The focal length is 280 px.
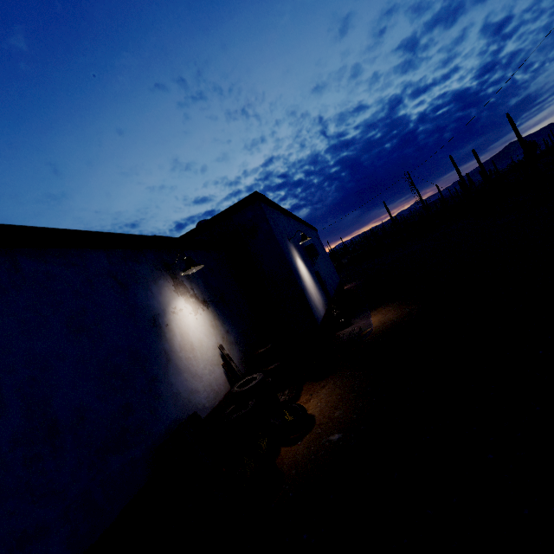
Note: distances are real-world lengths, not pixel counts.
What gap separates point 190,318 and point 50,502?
10.6 ft

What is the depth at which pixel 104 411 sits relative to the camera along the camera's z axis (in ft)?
10.8

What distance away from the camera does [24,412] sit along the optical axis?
2.64 metres

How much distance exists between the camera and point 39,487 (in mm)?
2506

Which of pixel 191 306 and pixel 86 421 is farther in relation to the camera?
pixel 191 306

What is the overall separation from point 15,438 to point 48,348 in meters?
0.88

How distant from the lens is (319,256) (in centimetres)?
1557

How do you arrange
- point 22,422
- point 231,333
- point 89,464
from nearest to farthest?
1. point 22,422
2. point 89,464
3. point 231,333

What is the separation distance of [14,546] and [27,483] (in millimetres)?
419

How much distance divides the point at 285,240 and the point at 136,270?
16.8ft

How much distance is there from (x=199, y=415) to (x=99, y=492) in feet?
4.96

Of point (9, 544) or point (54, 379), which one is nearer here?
point (9, 544)

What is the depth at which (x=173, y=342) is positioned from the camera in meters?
4.80

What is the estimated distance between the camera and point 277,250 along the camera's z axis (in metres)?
8.03

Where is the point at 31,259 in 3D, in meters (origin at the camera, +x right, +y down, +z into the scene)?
(-2.93, -0.21, 3.31)

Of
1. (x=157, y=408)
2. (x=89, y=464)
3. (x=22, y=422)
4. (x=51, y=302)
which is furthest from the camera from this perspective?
(x=157, y=408)

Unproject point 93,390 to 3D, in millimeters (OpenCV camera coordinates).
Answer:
(-2171, 1350, 3285)

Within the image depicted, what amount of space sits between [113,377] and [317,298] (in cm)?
691

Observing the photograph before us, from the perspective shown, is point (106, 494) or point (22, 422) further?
point (106, 494)

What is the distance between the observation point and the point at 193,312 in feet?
18.6

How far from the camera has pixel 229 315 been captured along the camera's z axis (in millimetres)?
6949

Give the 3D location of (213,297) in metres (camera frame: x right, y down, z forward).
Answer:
(-1.52, 0.49, 6.62)

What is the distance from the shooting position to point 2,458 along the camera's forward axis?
2379 millimetres
